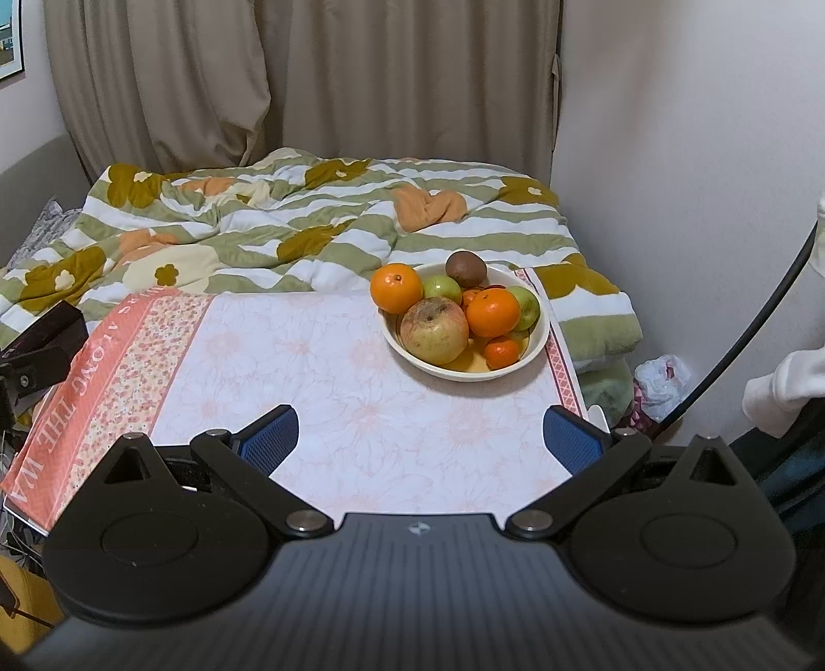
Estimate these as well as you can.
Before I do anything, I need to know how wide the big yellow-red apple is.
I'd put it at 69 mm.

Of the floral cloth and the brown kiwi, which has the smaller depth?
The floral cloth is nearer.

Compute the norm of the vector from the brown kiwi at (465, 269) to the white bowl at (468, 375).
My estimate is 150 mm.

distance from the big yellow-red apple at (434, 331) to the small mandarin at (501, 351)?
Just about 79 mm.

